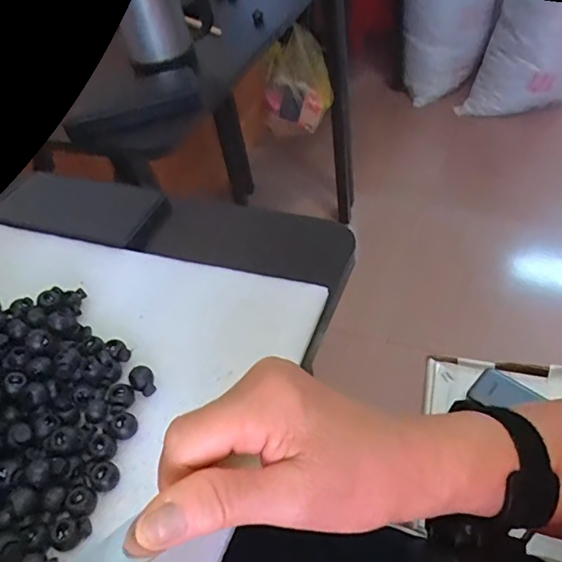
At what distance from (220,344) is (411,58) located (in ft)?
5.237

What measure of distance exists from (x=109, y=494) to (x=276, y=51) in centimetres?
103.0

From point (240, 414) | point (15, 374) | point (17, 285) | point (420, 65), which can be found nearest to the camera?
point (240, 414)

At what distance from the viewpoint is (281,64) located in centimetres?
113.0

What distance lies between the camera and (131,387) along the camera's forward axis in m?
0.322

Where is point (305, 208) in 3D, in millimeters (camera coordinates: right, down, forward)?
(76, -225, 1612)

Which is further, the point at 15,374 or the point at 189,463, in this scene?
the point at 15,374

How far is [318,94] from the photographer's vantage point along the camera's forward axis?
115.9cm

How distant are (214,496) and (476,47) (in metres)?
1.498

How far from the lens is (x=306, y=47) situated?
1.115 metres

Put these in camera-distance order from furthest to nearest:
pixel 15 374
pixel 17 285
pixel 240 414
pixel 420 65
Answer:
pixel 420 65 > pixel 17 285 > pixel 15 374 > pixel 240 414

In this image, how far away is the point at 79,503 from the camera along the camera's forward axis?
27.4 centimetres

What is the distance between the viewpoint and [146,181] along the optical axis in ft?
2.058

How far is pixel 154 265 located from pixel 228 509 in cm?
24.0

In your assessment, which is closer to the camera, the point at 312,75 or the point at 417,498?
the point at 417,498

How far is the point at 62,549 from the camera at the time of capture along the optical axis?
0.263 meters

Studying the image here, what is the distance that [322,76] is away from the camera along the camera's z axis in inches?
45.05

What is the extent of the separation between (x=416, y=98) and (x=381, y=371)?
104.7 centimetres

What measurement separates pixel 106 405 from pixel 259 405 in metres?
0.139

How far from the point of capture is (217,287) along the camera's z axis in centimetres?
38.8

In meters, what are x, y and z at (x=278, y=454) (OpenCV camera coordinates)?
(-0.001, 0.071, 0.213)

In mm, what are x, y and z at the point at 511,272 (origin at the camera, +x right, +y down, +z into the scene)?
(785, -29, 1771)

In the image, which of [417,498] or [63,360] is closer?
[417,498]
